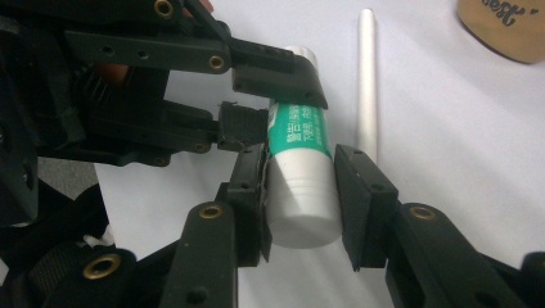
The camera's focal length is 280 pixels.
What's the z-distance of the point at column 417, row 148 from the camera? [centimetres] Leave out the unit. 18.2
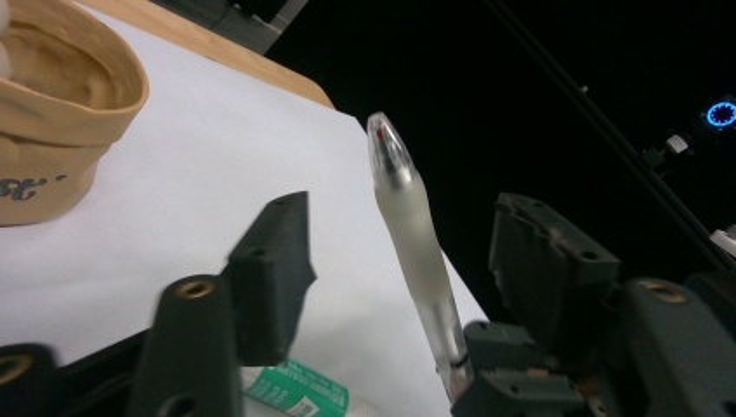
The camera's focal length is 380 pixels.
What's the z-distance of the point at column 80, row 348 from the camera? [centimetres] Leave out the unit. 15.4
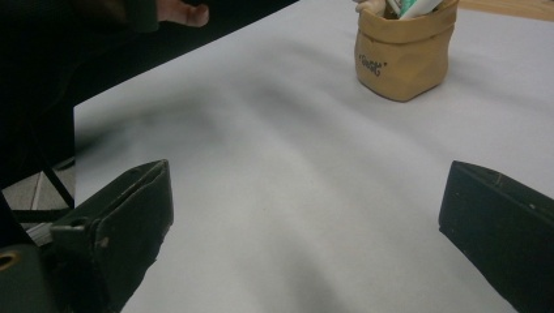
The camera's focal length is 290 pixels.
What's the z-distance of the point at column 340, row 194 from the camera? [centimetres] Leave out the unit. 20.7
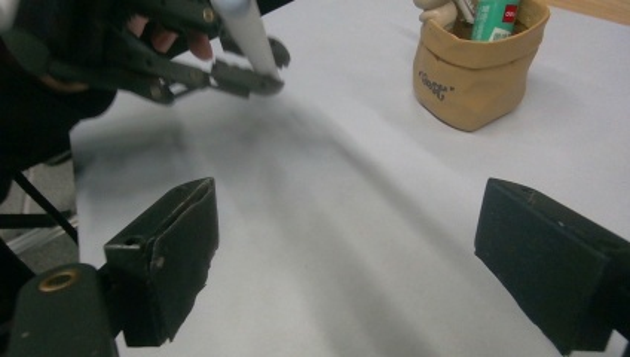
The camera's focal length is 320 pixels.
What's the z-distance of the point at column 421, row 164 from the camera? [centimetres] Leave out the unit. 24.2
